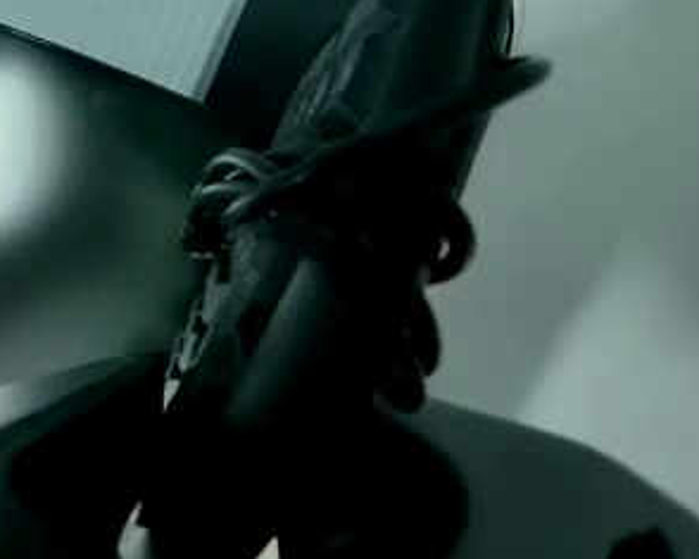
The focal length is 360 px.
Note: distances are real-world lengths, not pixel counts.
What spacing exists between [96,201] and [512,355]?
43.9 centimetres

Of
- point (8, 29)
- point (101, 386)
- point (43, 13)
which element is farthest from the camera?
point (43, 13)

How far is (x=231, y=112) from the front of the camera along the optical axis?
357mm

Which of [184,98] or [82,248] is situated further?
[82,248]

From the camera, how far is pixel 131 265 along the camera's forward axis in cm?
28.5

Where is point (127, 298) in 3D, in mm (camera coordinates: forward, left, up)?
(303, 205, -27)

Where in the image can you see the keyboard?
(369, 198)

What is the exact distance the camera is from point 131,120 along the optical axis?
221mm

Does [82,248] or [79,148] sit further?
[82,248]

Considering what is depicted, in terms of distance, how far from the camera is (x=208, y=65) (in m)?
0.376

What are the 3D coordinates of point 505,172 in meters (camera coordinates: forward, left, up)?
(0.304, -0.133, 0.082)

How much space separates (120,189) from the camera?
0.247 metres

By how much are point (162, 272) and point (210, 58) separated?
0.946 ft

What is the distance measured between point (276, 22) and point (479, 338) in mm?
386

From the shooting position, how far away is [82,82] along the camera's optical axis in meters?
0.195

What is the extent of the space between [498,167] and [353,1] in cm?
23.4

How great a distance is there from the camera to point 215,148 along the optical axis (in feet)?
0.804

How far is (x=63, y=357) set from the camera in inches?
13.22
